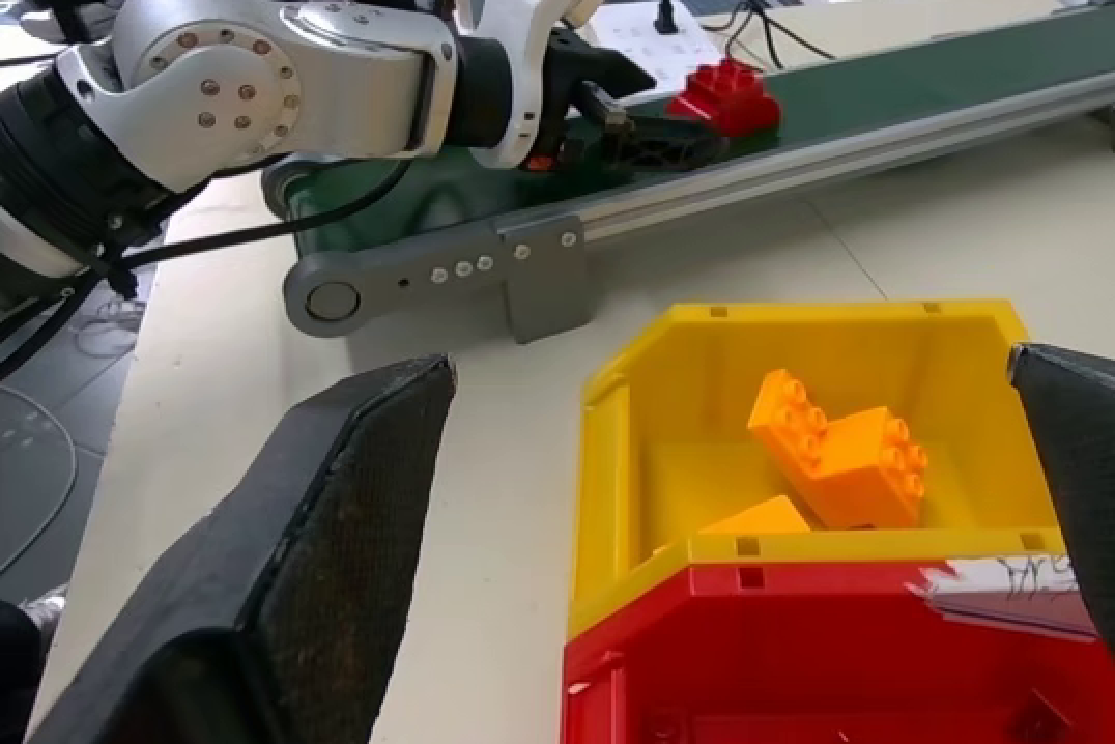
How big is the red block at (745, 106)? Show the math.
True span ≈ 5.6 cm
Edge pixels: (689, 83), (780, 120)
Span in the image = √((780 − 689)² + (120 − 83)²) = 98 px
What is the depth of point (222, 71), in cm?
28.6
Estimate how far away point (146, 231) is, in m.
0.32
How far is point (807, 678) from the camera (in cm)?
26.0
